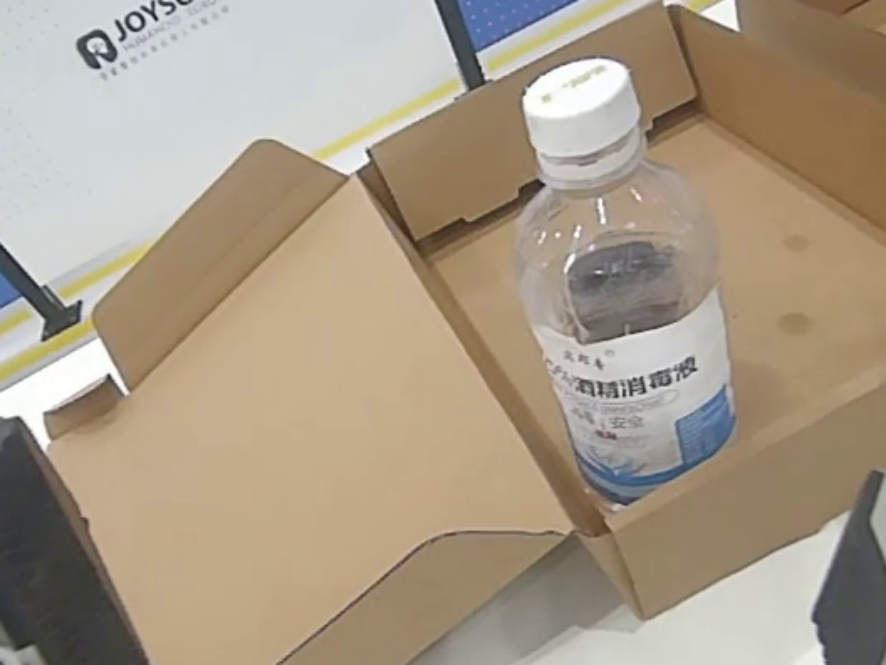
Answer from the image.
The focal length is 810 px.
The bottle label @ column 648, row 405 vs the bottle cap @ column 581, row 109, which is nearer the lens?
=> bottle cap
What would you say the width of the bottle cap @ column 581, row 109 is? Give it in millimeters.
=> 30
